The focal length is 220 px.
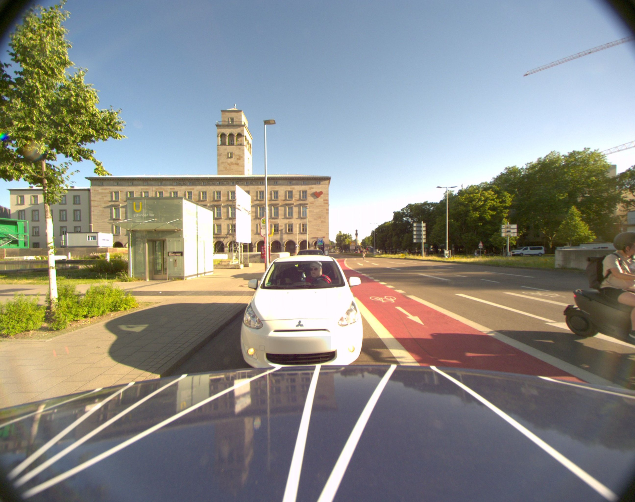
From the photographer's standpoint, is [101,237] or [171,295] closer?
[171,295]

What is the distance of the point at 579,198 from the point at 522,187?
16.6 meters

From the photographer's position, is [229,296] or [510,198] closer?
[229,296]

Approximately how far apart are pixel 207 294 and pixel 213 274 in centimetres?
708

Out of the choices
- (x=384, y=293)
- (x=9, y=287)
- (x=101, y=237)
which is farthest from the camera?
(x=101, y=237)

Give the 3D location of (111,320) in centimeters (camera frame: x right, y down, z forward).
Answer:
(-495, 159, 534)

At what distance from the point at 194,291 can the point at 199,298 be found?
173cm

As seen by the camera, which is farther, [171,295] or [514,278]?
[514,278]

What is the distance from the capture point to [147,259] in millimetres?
11439

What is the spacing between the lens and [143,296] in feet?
25.9

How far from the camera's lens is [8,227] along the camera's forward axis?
45.7m

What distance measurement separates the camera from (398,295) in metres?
7.93

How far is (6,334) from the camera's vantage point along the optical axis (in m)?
3.83

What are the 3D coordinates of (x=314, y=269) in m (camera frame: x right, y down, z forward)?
(-0.08, 0.29, 4.07)

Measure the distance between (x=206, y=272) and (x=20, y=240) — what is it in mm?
65870

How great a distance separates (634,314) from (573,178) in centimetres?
7913

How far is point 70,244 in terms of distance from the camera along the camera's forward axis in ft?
145

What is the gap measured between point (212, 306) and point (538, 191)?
240 feet

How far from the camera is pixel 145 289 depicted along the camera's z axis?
9306mm

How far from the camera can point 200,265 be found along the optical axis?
1301 cm

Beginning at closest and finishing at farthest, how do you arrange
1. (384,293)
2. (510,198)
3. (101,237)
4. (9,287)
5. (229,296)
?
(229,296)
(384,293)
(9,287)
(101,237)
(510,198)

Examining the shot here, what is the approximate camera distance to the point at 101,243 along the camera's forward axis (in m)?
44.8

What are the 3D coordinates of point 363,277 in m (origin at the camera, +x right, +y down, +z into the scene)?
(2.65, 1.43, 13.17)
